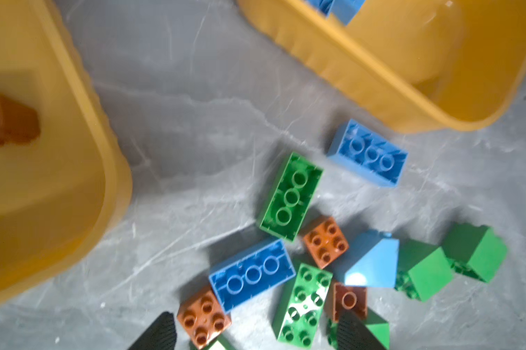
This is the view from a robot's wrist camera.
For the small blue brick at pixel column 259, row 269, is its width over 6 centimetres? No.
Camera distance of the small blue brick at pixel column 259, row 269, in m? 0.191 metres.
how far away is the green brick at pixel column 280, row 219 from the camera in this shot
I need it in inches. 7.8 inches.
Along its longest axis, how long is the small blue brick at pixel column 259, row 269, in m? 0.066 metres.
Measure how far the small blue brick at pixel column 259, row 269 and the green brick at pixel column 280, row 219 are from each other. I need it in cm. 4.2 centimetres.
